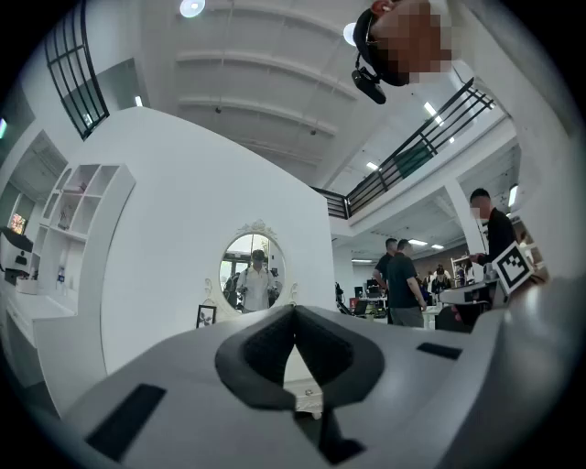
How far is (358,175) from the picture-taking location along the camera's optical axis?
205.13 inches

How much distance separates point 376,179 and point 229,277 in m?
3.685

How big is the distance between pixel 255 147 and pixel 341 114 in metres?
3.364

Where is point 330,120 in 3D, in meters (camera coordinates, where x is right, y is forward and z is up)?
(1.402, 3.906, 4.030)

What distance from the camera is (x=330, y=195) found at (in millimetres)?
3910

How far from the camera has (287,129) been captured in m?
4.230

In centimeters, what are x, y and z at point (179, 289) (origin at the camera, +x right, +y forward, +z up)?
(-71.3, 71.0, -35.2)

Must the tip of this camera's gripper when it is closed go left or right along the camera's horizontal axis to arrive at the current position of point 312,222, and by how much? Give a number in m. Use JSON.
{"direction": "right", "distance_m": 0.195}

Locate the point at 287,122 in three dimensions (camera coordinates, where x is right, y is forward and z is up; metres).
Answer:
(-0.136, 3.989, 3.920)

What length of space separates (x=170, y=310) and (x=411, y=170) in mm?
3960

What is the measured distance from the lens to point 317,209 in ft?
4.447

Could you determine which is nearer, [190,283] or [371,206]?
[190,283]

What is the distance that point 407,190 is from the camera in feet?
6.669

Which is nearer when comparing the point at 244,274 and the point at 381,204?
the point at 244,274

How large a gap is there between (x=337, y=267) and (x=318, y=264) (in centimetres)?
414.1

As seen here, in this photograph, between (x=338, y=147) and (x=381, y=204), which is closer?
(x=381, y=204)

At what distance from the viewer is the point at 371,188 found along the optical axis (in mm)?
3157

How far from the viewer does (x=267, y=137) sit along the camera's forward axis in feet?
14.756

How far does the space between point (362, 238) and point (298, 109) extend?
4751 mm

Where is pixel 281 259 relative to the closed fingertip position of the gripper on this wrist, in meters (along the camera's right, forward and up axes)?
(-0.081, 0.939, -0.136)

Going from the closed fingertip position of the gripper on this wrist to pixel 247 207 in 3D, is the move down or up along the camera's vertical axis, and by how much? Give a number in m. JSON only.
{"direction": "up", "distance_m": 0.281}

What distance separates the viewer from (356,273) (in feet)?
17.943

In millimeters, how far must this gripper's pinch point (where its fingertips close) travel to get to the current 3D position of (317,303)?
1047

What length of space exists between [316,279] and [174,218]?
121.6cm

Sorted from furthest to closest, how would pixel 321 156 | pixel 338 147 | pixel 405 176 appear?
pixel 321 156, pixel 338 147, pixel 405 176

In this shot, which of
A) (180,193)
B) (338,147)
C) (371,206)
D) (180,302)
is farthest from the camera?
(338,147)

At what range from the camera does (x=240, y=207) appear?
41.86 inches
